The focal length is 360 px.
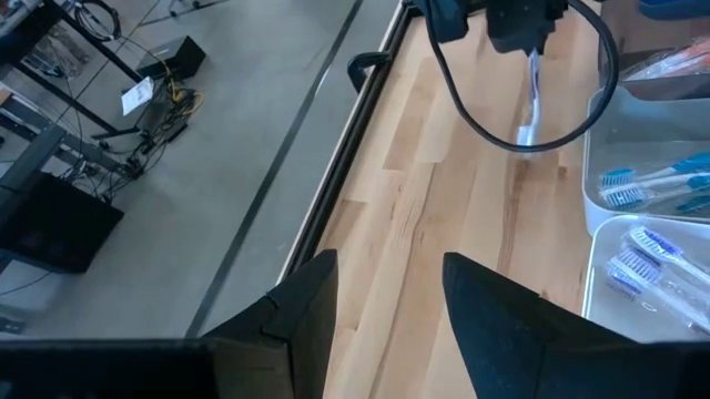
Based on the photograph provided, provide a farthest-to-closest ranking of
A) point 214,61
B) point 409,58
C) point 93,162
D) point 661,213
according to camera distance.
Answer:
1. point 214,61
2. point 93,162
3. point 409,58
4. point 661,213

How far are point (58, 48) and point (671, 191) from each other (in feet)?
14.649

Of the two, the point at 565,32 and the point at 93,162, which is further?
the point at 93,162

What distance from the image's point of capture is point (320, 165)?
1854mm

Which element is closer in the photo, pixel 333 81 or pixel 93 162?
pixel 333 81

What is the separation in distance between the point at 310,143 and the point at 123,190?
156.9 cm

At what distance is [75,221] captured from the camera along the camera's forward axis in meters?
2.182

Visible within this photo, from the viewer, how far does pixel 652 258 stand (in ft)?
0.845

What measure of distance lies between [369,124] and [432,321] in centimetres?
31.5

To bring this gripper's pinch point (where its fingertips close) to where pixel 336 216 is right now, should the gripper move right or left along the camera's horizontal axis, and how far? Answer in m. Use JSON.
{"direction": "left", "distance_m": 0.040}

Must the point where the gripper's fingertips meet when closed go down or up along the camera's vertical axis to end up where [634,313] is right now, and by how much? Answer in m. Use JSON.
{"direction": "down", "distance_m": 0.073}

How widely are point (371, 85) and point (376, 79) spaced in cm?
1.6

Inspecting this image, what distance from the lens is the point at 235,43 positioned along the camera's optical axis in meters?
3.036

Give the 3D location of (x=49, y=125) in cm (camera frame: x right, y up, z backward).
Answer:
(-195.5, 48.8, -225.0)

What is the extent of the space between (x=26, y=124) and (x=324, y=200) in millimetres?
2661

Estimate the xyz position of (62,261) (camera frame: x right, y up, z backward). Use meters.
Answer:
(-1.787, -0.353, -2.148)

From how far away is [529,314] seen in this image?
67 millimetres

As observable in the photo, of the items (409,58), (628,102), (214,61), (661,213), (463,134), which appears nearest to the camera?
(661,213)

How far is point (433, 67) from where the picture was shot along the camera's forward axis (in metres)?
0.566

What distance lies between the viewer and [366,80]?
1.965ft

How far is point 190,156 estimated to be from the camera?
242.5 cm

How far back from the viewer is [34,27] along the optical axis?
7.079 ft

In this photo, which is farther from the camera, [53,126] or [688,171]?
[53,126]

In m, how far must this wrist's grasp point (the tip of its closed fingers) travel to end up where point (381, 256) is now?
0.330

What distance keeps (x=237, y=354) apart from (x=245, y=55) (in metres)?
3.163

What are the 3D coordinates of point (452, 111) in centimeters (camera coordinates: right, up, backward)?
(13.2, 12.9, -50.6)

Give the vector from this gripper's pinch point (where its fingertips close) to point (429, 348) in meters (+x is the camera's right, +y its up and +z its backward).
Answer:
(0.062, -0.127, -0.249)
